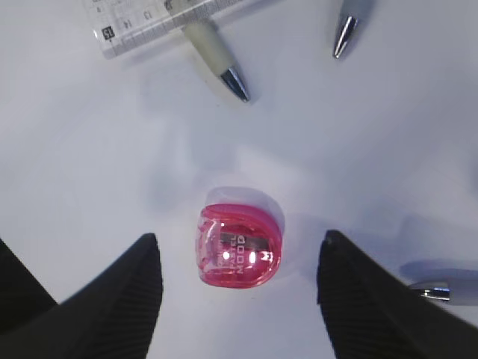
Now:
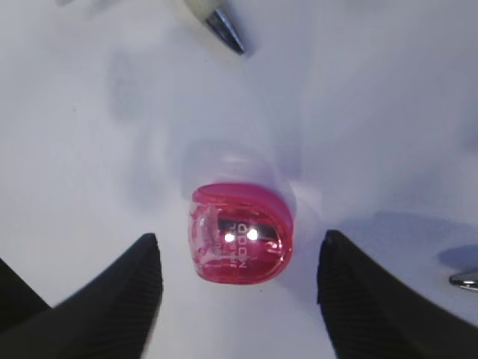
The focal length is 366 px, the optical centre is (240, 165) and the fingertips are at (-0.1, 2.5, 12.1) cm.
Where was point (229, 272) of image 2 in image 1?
[228, 278]
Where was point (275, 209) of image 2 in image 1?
[268, 225]
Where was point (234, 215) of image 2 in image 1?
[234, 229]
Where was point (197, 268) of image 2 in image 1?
[201, 274]
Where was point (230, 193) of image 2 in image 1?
[232, 210]
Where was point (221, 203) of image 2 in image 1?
[224, 219]
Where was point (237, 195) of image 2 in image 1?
[238, 212]
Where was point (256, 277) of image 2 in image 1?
[251, 282]
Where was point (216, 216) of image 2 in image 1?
[219, 230]
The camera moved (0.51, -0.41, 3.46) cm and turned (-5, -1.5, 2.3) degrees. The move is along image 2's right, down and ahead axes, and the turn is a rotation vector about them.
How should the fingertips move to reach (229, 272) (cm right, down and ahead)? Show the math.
Match in image 1: (228, 278)
Lens distortion: small
Corrected for the turn = (228, 278) rotated by (5, 1.5, -2.3) degrees = (242, 244)
Disparity in y = 244 - 272 = -28 px
Pixels from centre = 244 - 165 = 79 px
Depth = (focal length * move down - pixels from centre * move ahead) / disparity = (366 * (-0.41) - 79 * 3.46) / (-28) = (-150.06 - 273.34) / (-28) = -423.4 / (-28) = 15.1 cm
Right of the camera = (x - centre x) * depth / focal length = (229 - 240) * 15.1 / 366 = -0.5 cm
Down from the camera = (y - centre y) * depth / focal length = (272 - 165) * 15.1 / 366 = 4.4 cm
Offset = (right, down, depth) - fingertips = (-0.5, 4.4, 15.1) - (-0.1, 2.5, 12.1) = (-0.4, 1.9, 3.0) cm
If I closed now, would that point be between the fingertips? no
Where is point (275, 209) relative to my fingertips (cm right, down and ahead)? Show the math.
Match in image 1: (268, 225)
Lens distortion: small
Corrected for the turn = (268, 225) rotated by (5, 1.5, -2.3) degrees = (279, 191)
Disparity in y = 191 - 209 = -18 px
Pixels from centre = 191 - 165 = 26 px
Depth = (focal length * move down - pixels from centre * move ahead) / disparity = (366 * (-0.41) - 26 * 3.46) / (-18) = (-150.06 - 89.96) / (-18) = -240.02 / (-18) = 13.3 cm
Right of the camera = (x - centre x) * depth / focal length = (275 - 240) * 13.3 / 366 = 1.3 cm
Down from the camera = (y - centre y) * depth / focal length = (209 - 165) * 13.3 / 366 = 1.6 cm
Offset = (right, down, depth) - fingertips = (1.3, 1.6, 13.3) - (-0.1, 2.5, 12.1) = (1.4, -0.9, 1.2) cm
If I closed now, would that point be between the fingertips? maybe
